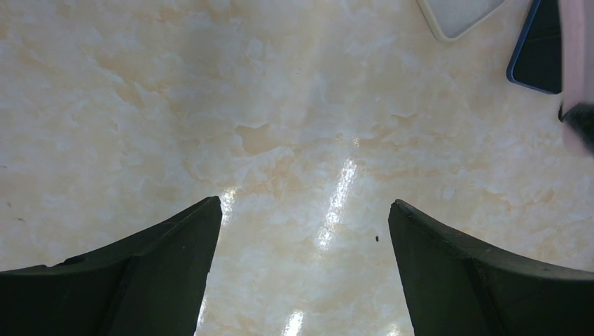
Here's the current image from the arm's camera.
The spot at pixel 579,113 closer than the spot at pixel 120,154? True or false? True.
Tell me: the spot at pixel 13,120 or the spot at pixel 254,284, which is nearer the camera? spot at pixel 13,120
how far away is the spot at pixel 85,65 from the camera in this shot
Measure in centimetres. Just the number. 24.3
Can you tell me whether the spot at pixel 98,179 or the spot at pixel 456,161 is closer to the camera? spot at pixel 98,179
